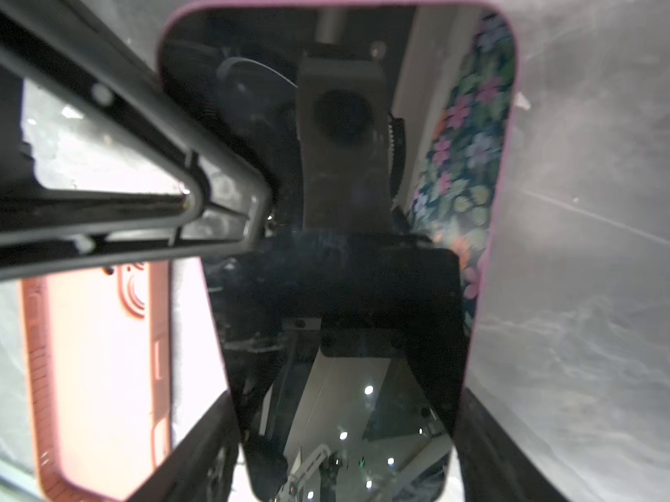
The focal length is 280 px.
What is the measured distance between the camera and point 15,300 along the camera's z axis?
0.15 m

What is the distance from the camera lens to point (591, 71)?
84 mm

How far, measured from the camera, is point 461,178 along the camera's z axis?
0.10 meters

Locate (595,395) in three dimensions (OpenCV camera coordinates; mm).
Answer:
(93, 48, 99)

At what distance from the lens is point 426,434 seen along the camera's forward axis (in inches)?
2.93

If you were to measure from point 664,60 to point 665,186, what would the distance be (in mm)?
35

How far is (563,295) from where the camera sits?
0.315 ft

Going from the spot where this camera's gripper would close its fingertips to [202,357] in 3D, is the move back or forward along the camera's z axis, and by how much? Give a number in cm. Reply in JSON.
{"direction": "forward", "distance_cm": 3.5}

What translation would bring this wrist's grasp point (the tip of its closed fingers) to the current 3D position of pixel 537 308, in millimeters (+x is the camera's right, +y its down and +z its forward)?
(71, -29, 3)

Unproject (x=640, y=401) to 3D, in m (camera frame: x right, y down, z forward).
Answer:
(0.107, 0.050, 0.097)

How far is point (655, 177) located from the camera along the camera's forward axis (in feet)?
0.28

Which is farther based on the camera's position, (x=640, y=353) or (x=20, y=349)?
(x=20, y=349)

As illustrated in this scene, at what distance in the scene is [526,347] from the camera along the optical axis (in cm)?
10.1

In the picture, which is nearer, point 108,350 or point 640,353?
point 640,353

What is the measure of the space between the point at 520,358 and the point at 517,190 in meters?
0.06

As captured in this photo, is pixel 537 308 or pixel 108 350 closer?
pixel 537 308

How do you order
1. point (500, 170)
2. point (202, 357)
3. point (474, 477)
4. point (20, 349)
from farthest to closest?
point (20, 349)
point (202, 357)
point (500, 170)
point (474, 477)

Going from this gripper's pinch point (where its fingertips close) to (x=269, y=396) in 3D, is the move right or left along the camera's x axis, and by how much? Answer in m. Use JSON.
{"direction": "left", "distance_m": 0.020}

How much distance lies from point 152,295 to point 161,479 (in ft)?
0.25

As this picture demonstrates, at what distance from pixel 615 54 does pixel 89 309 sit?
0.23m

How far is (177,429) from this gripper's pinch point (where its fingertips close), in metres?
0.10

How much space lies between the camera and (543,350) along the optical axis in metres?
0.10

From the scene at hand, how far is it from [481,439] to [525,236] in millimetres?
62

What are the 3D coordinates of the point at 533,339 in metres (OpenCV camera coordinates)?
(0.072, 0.030, 0.100)

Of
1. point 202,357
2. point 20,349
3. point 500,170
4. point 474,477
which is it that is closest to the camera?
point 474,477

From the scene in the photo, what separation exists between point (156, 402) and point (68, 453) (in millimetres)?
81

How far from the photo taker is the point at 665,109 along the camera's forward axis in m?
0.08
